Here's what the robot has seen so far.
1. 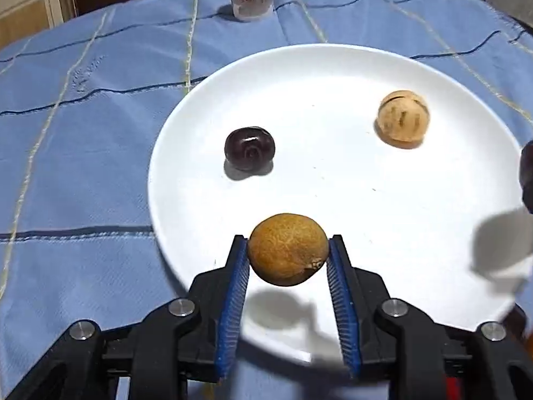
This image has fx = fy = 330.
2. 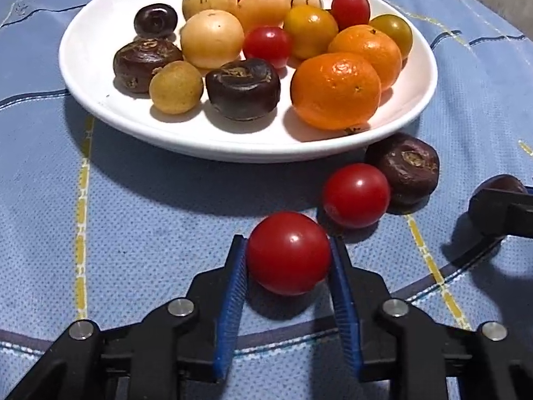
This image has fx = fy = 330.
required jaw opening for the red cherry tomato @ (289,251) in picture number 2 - 2.8 cm
